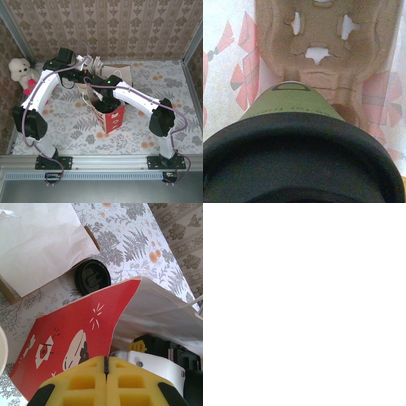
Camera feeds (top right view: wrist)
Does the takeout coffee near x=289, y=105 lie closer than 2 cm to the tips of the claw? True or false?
false

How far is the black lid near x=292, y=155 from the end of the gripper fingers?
The black lid near x=292, y=155 is 45 mm away.

